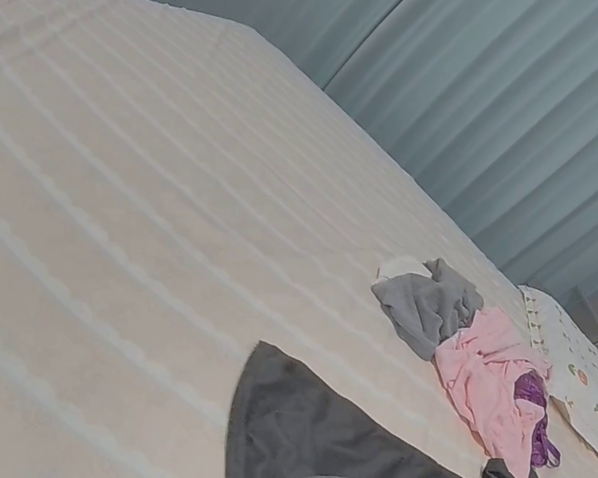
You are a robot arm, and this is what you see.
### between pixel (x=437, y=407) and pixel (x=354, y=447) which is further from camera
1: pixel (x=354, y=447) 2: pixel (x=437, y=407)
2: pixel (x=437, y=407)

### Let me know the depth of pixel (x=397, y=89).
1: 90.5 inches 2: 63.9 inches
2: 63.9 inches

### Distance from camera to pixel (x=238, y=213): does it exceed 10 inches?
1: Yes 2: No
1: Yes

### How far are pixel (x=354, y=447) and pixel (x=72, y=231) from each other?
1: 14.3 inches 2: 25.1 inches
1: 14.3 inches

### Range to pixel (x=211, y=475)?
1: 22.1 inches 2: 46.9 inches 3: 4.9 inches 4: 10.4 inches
4: 10.4 inches

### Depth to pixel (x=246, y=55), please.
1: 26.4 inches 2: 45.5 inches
2: 45.5 inches

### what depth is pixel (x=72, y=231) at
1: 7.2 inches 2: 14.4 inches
2: 14.4 inches

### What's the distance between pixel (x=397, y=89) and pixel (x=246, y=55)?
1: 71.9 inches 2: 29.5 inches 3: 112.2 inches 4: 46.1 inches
2: 29.5 inches

